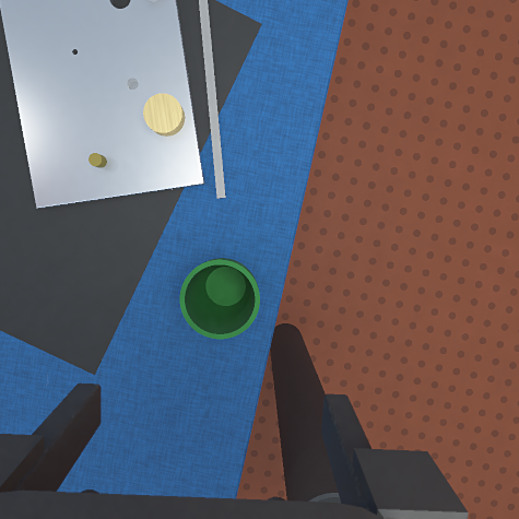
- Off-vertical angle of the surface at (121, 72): 90°
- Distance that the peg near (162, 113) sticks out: 0.02 m
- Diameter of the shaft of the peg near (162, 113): 0.04 m
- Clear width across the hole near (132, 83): 0.01 m
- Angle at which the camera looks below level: 85°
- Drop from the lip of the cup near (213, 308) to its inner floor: 0.08 m
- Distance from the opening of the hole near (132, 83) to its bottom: 0.01 m
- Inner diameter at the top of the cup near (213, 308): 0.06 m
